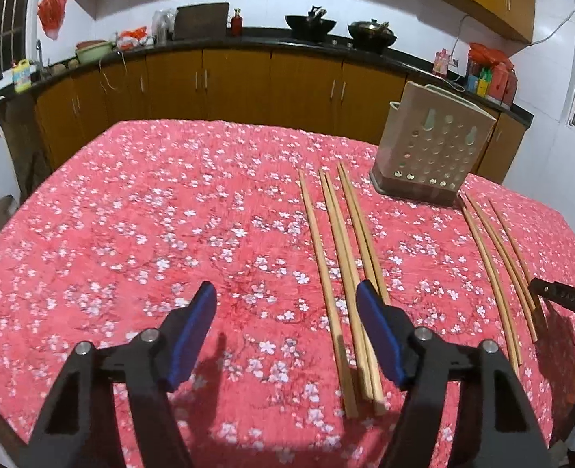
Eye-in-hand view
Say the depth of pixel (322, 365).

I'd estimate 14.6 centimeters.

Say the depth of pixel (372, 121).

I'd estimate 130.2 centimeters.

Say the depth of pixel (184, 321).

I'd estimate 8.5 centimeters.

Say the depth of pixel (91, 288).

I'd estimate 15.5 centimeters.

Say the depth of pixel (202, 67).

I'd estimate 109.8 centimeters.

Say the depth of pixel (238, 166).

I'd estimate 30.3 centimeters.

